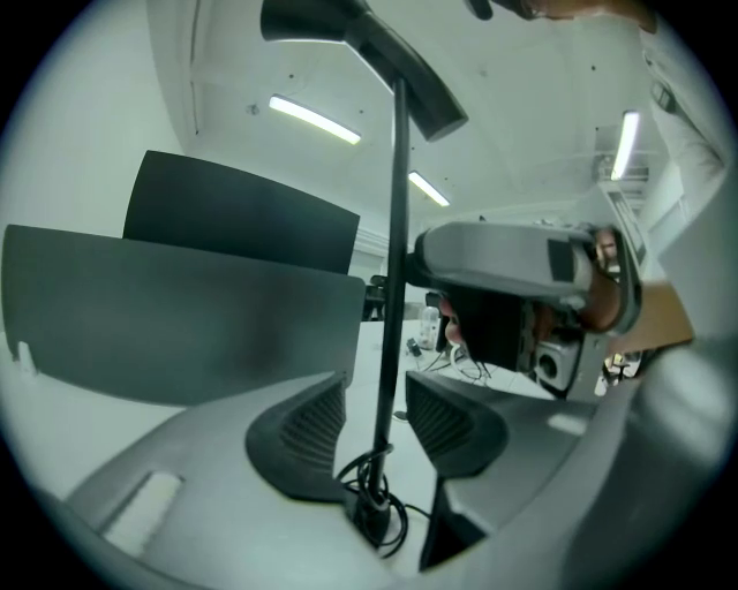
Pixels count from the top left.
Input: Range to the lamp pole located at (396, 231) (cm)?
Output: 9.5 cm.
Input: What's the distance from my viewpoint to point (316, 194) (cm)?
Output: 295.8 cm.
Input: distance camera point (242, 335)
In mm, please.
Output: 233 mm.
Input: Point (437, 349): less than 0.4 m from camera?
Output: No.
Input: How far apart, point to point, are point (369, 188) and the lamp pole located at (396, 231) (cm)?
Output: 422.1 cm.
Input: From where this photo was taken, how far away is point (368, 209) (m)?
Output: 3.702 m.
